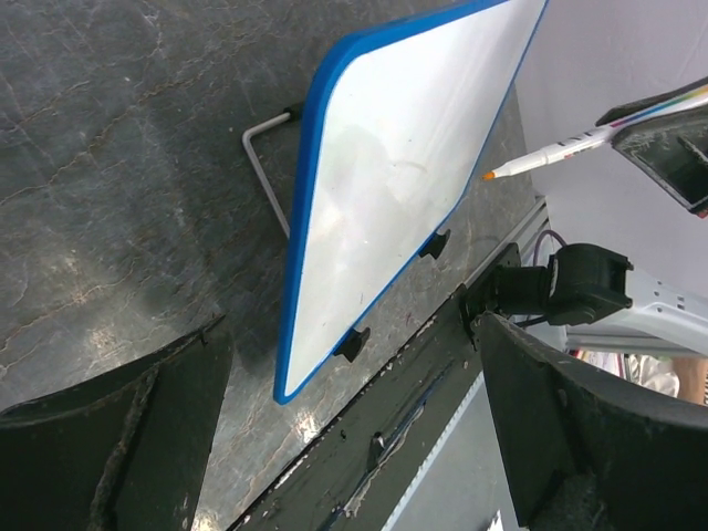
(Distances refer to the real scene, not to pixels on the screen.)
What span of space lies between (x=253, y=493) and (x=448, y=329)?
0.903ft

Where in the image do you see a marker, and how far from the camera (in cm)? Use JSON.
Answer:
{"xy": [570, 141], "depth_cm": 23.8}

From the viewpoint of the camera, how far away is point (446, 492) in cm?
45.8

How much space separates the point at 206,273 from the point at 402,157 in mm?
130

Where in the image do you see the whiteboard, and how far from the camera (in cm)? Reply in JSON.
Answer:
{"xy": [387, 188], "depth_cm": 22.3}

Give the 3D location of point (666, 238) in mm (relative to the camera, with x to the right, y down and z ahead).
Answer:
(509, -47, 715)

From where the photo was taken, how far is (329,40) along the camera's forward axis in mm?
346

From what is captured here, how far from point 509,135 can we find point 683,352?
485 mm

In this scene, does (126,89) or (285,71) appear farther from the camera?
(285,71)

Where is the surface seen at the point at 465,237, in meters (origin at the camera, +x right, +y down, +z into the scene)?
(0.126, -0.036, 0.526)

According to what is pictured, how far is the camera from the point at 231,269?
0.264 metres

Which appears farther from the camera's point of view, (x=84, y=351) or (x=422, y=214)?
(x=422, y=214)

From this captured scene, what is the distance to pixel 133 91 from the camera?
0.731 feet

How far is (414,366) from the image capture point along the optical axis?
1.385ft

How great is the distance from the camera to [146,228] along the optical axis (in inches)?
8.86

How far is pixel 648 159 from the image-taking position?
24.0 cm

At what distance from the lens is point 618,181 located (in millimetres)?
710

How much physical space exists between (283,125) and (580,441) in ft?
0.906

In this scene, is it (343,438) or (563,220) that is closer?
(343,438)
